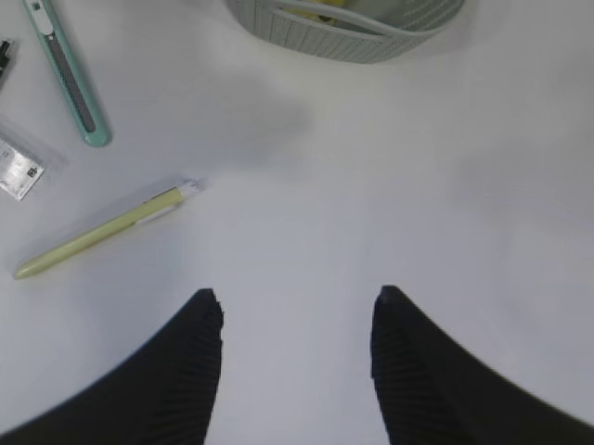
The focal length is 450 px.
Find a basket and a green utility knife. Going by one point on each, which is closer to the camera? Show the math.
Basket: pixel (368, 31), depth ~ 26.9 cm
Green utility knife: pixel (81, 101), depth ~ 30.4 cm
Depths: 26.9 < 30.4
Closer: basket
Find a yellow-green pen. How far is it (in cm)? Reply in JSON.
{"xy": [168, 201], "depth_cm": 30.6}
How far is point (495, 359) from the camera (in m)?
0.352
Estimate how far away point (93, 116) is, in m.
0.306
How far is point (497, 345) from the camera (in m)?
0.353
